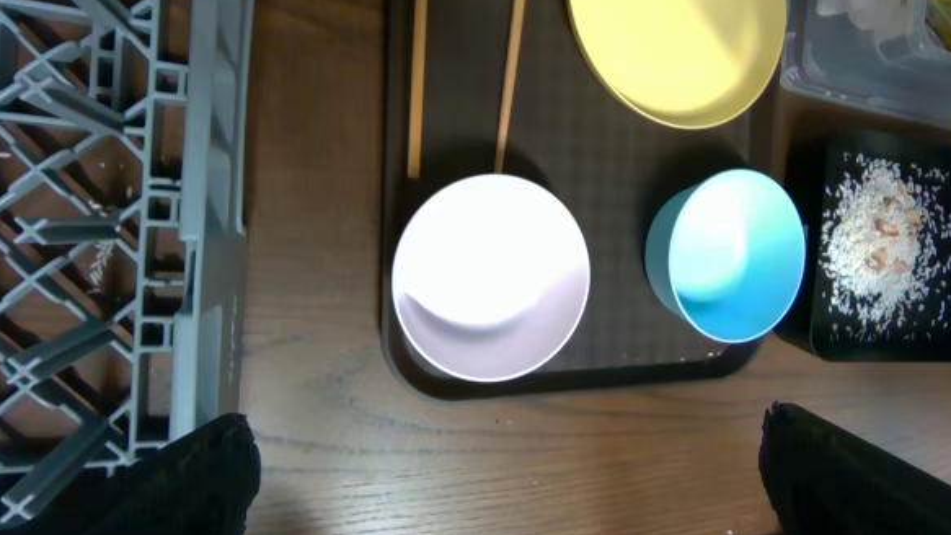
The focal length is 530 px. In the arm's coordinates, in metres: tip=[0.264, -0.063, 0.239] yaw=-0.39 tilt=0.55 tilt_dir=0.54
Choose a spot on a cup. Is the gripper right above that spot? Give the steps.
Cup: at (726, 232)
Where the gripper would land: (359, 293)
Error right in the picture ≈ 0.270 m
Error up in the picture ≈ 0.042 m
Picture right, in the arm's axes = (cos(yaw), sin(yaw)) = (cos(-0.39), sin(-0.39)) = (0.925, -0.380)
Picture up, in the arm's axes = (-sin(yaw), cos(yaw)) = (0.380, 0.925)
Move = error right × picture right + error up × picture up = 0.270 × (0.925, -0.380) + 0.042 × (0.380, 0.925) = (0.266, -0.064) m
New position = tip + move = (0.264, -0.063) + (0.266, -0.064) = (0.530, -0.127) m
Length of the move = √(0.266² + (-0.064)²) = 0.274 m
Lined up (within 0.02 m)? 0.274 ≥ 0.02, so no
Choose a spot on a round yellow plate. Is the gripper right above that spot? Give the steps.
Round yellow plate: at (679, 15)
Where the gripper would land: (359, 293)
Error right in the picture ≈ 0.228 m
Error up in the picture ≈ 0.203 m
Picture right, in the arm's axes = (cos(yaw), sin(yaw)) = (cos(-0.39), sin(-0.39)) = (0.925, -0.380)
Picture up, in the arm's axes = (-sin(yaw), cos(yaw)) = (0.380, 0.925)
Move = error right × picture right + error up × picture up = 0.228 × (0.925, -0.380) + 0.203 × (0.380, 0.925) = (0.288, 0.101) m
New position = tip + move = (0.264, -0.063) + (0.288, 0.101) = (0.552, 0.038) m
Length of the move = √(0.288² + 0.101²) = 0.305 m
Lined up (within 0.02 m)? 0.305 ≥ 0.02, so no
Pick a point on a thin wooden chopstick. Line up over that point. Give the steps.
Thin wooden chopstick: at (516, 26)
Where the gripper would land: (359, 293)
Error right in the picture ≈ 0.099 m
Error up in the picture ≈ 0.176 m
Picture right, in the arm's axes = (cos(yaw), sin(yaw)) = (cos(-0.39), sin(-0.39)) = (0.925, -0.380)
Picture up, in the arm's axes = (-sin(yaw), cos(yaw)) = (0.380, 0.925)
Move = error right × picture right + error up × picture up = 0.099 × (0.925, -0.380) + 0.176 × (0.380, 0.925) = (0.158, 0.125) m
New position = tip + move = (0.264, -0.063) + (0.158, 0.125) = (0.422, 0.062) m
Length of the move = √(0.158² + 0.125²) = 0.201 m
Lined up before moving (within 0.02 m)? 0.201 ≥ 0.02, so no
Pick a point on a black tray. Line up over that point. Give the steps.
Black tray: at (605, 159)
Where the gripper would land: (359, 293)
Error right in the picture ≈ 0.169 m
Error up in the picture ≈ 0.093 m
Picture right, in the arm's axes = (cos(yaw), sin(yaw)) = (cos(-0.39), sin(-0.39)) = (0.925, -0.380)
Picture up, in the arm's axes = (-sin(yaw), cos(yaw)) = (0.380, 0.925)
Move = error right × picture right + error up × picture up = 0.169 × (0.925, -0.380) + 0.093 × (0.380, 0.925) = (0.192, 0.022) m
New position = tip + move = (0.264, -0.063) + (0.192, 0.022) = (0.456, -0.041) m
Length of the move = √(0.192² + 0.022²) = 0.193 m
Lined up before moving (within 0.02 m)? 0.193 ≥ 0.02, so no
